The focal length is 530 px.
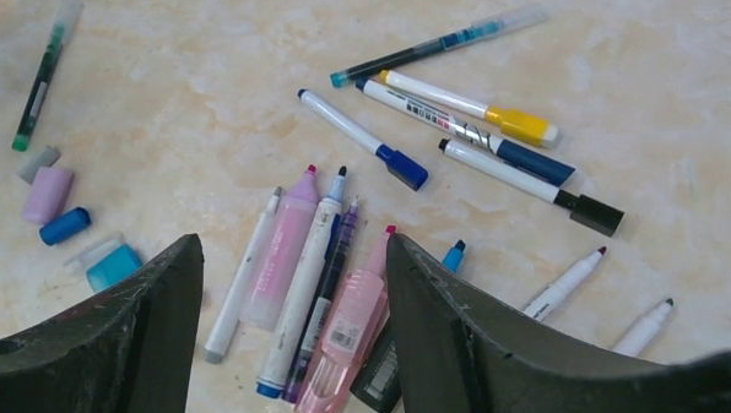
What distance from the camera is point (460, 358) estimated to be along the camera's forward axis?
3.32 inches

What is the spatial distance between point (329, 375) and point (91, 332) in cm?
22.2

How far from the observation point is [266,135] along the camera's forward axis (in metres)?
0.352

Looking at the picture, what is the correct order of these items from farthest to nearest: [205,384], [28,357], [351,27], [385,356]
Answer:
[351,27] > [205,384] > [385,356] > [28,357]

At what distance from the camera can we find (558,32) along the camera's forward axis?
1.129 ft

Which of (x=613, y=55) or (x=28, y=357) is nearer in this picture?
(x=28, y=357)

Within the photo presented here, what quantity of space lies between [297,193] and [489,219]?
0.113 metres

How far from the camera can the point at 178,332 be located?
11.4 cm

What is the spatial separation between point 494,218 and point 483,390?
244mm

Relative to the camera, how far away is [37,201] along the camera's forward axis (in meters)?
0.342

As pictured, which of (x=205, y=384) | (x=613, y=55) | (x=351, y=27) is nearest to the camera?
(x=205, y=384)

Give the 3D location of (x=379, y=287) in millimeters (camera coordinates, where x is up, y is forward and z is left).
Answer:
(-44, 297, -7)

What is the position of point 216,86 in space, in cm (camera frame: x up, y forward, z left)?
(8.7, 37.2, 10.8)

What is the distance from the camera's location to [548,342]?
0.273 feet

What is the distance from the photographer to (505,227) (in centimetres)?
30.9

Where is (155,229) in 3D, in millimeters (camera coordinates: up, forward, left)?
(-16, 342, 140)

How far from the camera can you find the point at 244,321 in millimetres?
302

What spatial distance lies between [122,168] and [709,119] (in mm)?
369

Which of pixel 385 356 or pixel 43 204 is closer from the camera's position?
pixel 385 356

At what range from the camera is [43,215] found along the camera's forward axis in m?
0.341

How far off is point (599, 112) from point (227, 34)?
0.259 m

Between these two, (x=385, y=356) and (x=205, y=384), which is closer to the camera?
(x=385, y=356)

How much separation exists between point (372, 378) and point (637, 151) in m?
0.193
